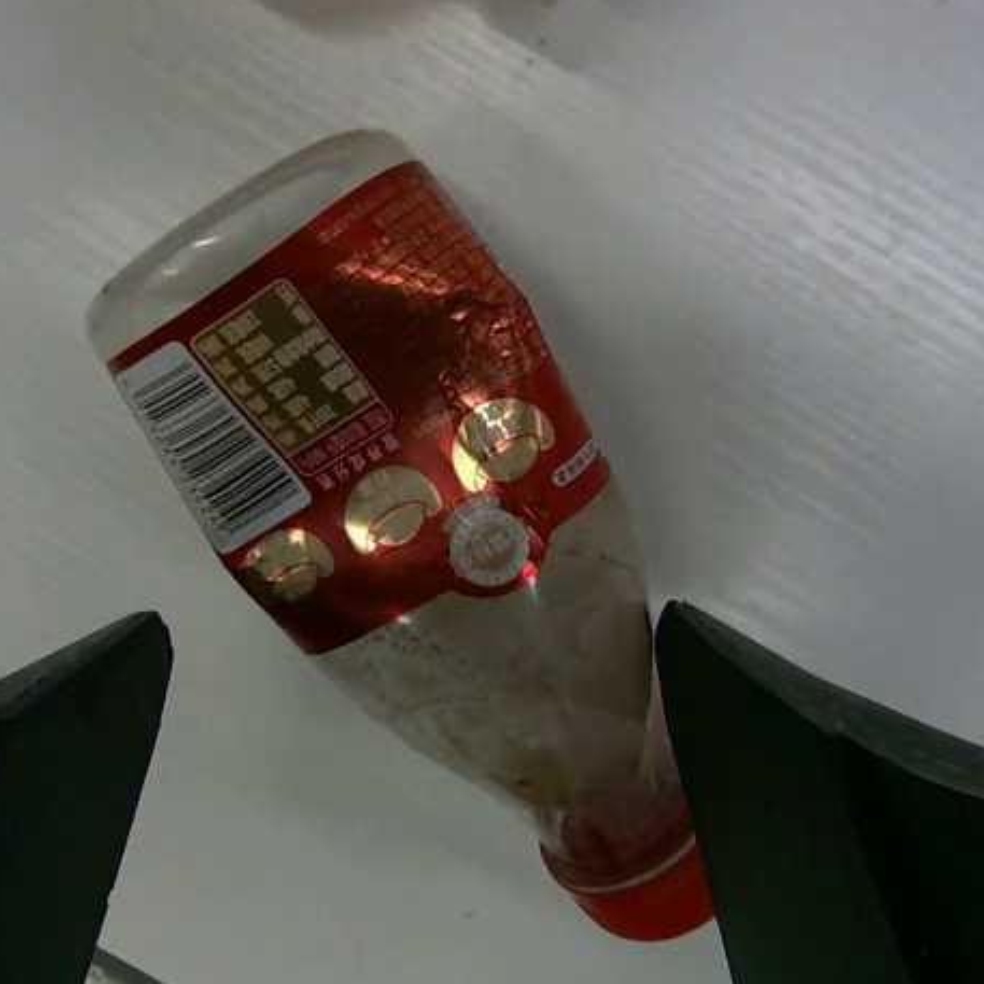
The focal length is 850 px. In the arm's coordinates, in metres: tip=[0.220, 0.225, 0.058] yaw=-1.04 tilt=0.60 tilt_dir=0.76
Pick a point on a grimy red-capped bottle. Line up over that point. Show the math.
Grimy red-capped bottle: pixel (339, 377)
Spot straight below the gripper: (411, 625)
Gap right in the image: about -0.004 m
Gap up in the image: about 0.046 m
Image right, in the arm's axes = (cos(yaw), sin(yaw)) = (cos(-1.04), sin(-1.04)) = (0.506, -0.862)
Image up, in the arm's axes = (-sin(yaw), cos(yaw)) = (0.862, 0.506)
Move = gap right * image right + gap up * image up = -0.004 * (0.506, -0.862) + 0.046 * (0.862, 0.506) = (0.038, 0.027) m
New position = tip + move = (0.220, 0.225) + (0.038, 0.027) = (0.258, 0.252) m
Length of the move = sqrt(0.038^2 + 0.027^2) = 0.047 m
Lined up before the move (within 0.02 m)? 0.047 >= 0.02, so no
